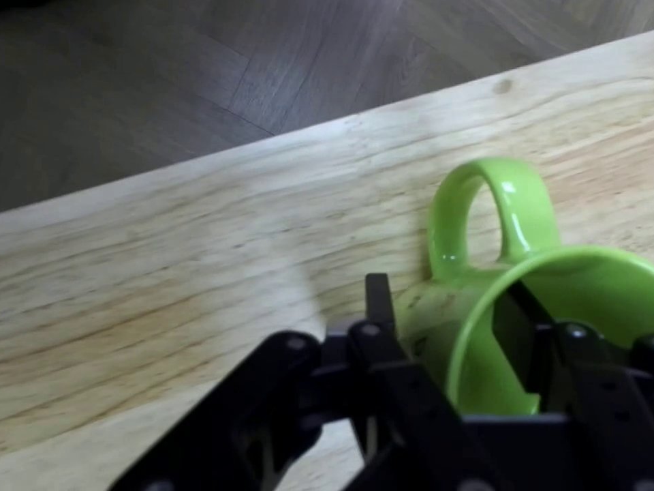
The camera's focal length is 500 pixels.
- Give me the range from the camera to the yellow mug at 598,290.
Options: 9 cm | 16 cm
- 16 cm
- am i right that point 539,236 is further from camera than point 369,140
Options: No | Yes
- No
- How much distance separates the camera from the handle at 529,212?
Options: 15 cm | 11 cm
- 15 cm
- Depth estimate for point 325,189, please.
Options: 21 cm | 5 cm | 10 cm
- 21 cm
